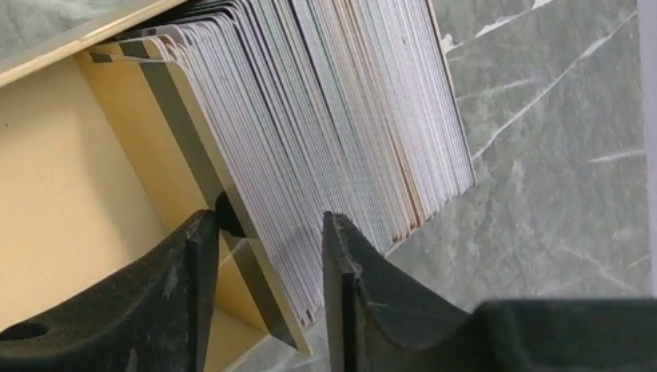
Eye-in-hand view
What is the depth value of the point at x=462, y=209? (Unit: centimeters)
The depth is 28.9 cm.
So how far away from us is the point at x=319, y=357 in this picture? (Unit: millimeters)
About 251 mm.
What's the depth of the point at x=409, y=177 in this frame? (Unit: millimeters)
Around 175 mm.
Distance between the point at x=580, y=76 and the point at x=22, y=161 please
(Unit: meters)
Straight line: 0.289 m.
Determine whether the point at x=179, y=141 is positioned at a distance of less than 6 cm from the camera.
No.
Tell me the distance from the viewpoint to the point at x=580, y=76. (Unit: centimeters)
32.9 cm.
